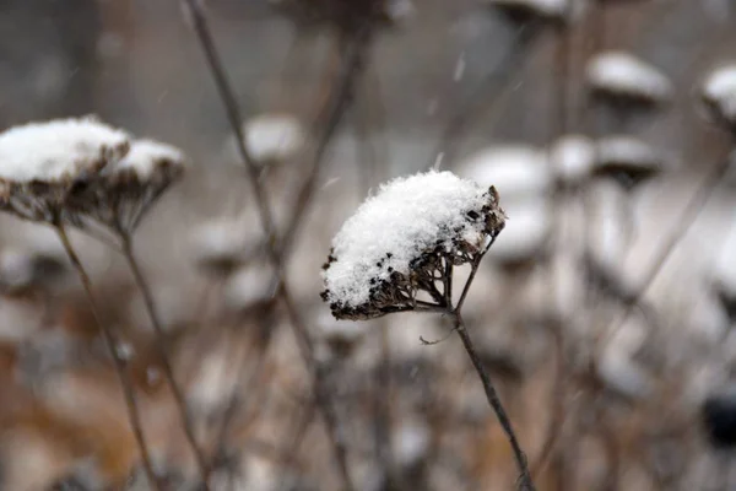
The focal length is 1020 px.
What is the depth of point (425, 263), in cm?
26.9
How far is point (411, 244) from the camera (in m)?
0.27
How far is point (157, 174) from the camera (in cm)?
37.2
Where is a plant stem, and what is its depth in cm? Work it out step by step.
Pixel: (164, 355)
Opposite edges: (123, 232), (209, 487)
Size in the image = √((209 − 123)² + (487 − 232)²) = 269 px
Actual size ≈ 9.5 cm
Distance = focal length × actual size / size in the image = 1020 × 9.5 / 269 = 36.0 cm
